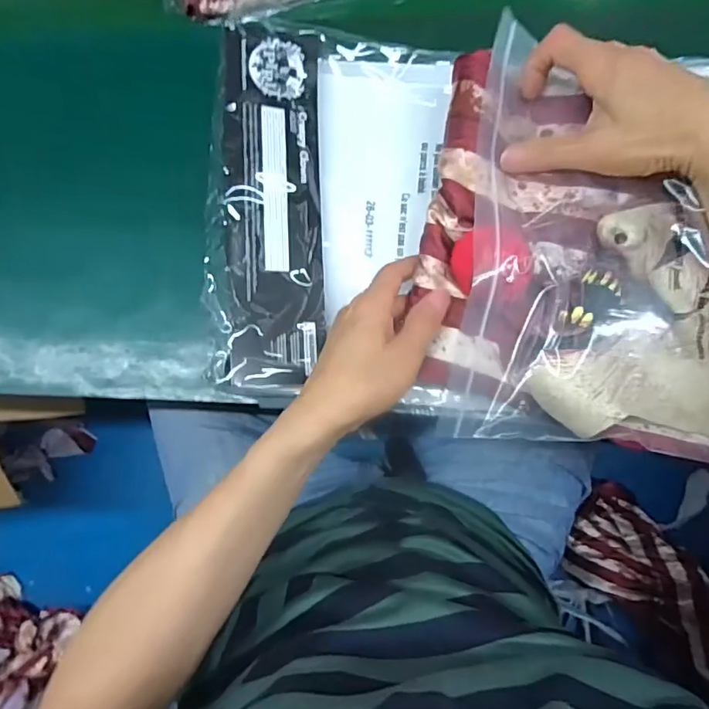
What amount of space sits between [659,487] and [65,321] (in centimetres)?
118.0

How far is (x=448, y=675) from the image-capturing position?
27.4 cm

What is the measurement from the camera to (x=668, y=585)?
3.224 ft

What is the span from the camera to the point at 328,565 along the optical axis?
413mm

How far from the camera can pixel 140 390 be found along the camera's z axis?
0.450 metres

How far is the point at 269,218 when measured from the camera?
416 mm

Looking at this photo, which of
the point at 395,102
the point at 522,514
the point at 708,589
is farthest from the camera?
the point at 708,589

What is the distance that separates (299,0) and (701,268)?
1.334 ft

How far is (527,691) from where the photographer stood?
0.255 meters

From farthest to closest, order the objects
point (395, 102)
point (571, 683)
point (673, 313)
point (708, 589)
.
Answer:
point (708, 589) > point (395, 102) > point (673, 313) > point (571, 683)

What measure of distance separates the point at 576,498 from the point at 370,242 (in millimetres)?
362

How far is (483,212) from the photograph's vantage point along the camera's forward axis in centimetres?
35.2

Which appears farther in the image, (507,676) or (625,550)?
(625,550)

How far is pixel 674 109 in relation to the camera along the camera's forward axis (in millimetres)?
321

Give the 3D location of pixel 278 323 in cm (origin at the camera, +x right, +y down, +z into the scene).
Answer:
(-5.9, -2.4, 40.7)

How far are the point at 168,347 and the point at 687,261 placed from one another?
0.399 meters

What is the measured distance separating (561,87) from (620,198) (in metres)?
0.098

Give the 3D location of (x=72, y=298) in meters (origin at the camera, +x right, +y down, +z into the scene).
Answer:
(-0.254, -0.050, 0.468)

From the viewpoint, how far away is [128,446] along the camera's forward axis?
1.241m

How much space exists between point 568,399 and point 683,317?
99 millimetres

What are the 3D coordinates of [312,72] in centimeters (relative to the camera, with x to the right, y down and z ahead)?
(-3.5, -23.6, 43.7)

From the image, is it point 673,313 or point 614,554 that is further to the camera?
point 614,554

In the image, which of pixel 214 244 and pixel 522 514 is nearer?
pixel 214 244
